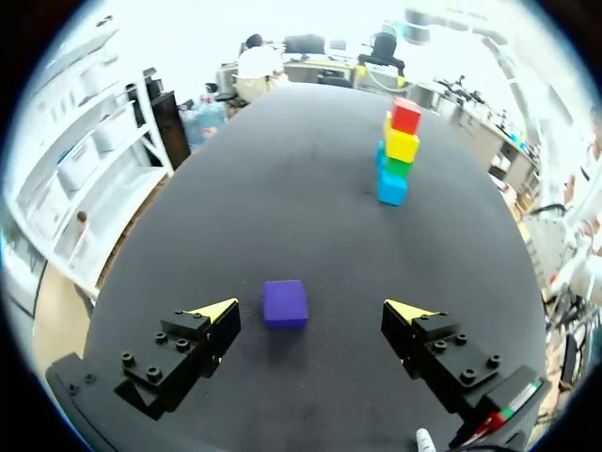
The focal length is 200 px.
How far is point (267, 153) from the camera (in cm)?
29.4
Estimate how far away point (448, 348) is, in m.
0.051
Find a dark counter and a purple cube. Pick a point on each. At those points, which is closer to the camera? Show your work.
Dark counter: pixel (282, 217), depth: about 21.5 cm
Purple cube: pixel (283, 303), depth: about 13.1 cm
Comparison: 13.1 < 21.5
Closer: purple cube
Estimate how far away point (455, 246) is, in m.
0.207
